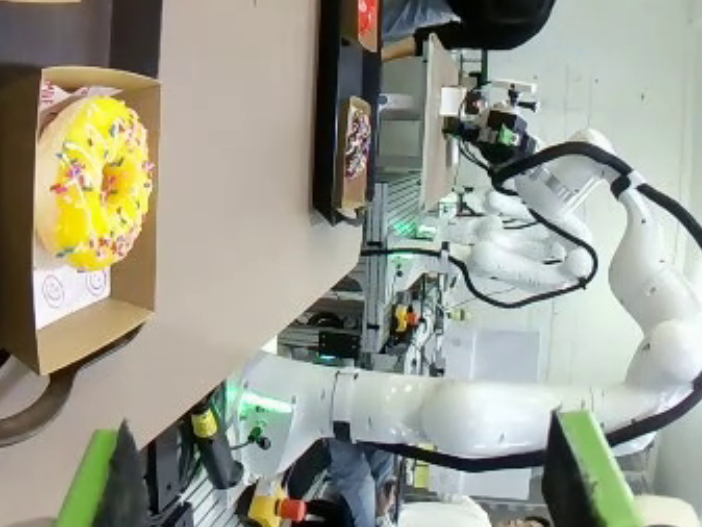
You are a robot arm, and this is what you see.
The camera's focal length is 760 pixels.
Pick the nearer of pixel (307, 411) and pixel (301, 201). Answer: pixel (301, 201)
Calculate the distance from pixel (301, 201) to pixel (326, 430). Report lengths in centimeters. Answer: 43.4 cm
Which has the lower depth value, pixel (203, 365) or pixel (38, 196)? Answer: pixel (38, 196)
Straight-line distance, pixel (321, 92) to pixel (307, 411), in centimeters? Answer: 49.3 cm
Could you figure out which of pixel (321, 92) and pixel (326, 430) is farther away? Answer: pixel (326, 430)
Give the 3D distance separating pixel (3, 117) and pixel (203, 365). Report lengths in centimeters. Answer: 34.5 cm
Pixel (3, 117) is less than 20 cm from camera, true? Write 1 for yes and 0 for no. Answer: 0
